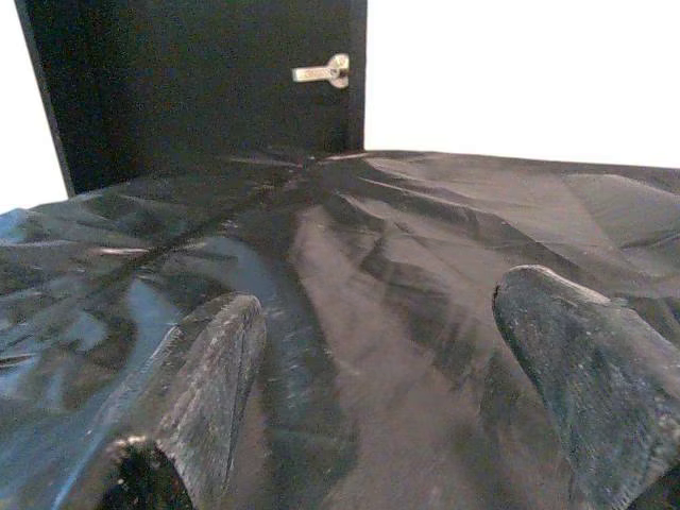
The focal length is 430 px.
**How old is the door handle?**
I can't tell the handle's age from the photo.

**Which is closer to where the photo was taken from, point column 355, row 427 or point column 574, row 288?**
Point column 574, row 288.

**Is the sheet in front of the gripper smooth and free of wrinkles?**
No, the sheet is wrinkled.

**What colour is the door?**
Black

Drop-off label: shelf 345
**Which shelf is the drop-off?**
The drop-off is shelf 345.

**Please tell me the depth of the silver handle @ column 324, row 71 as seen from the camera.**
83.5 centimeters.

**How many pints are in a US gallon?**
8 pints

